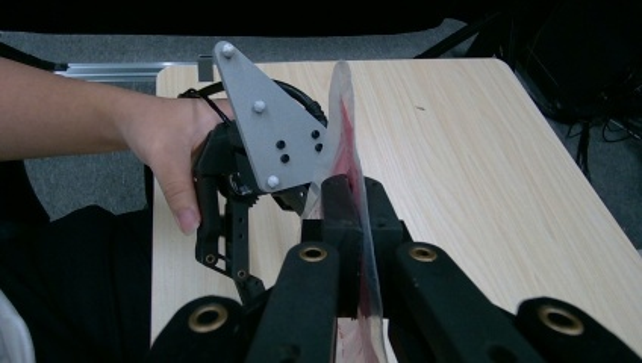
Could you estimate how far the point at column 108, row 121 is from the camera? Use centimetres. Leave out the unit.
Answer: 23.6
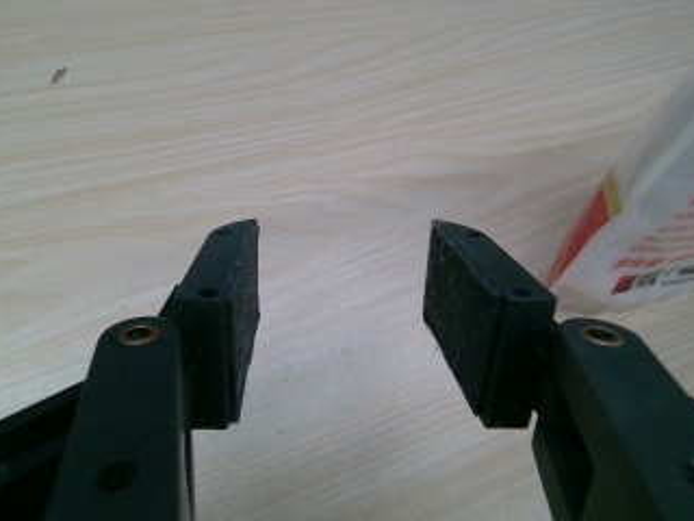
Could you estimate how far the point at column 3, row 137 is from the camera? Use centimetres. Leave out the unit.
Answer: 20.4
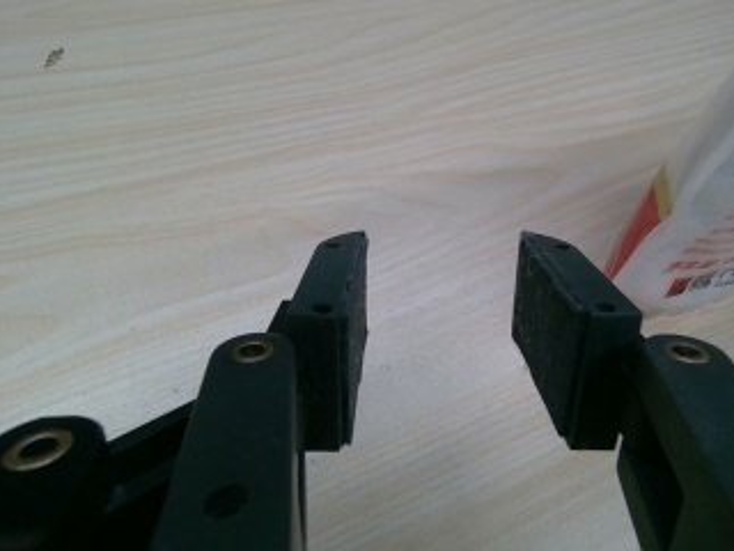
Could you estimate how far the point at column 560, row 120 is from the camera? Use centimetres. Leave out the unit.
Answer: 23.6
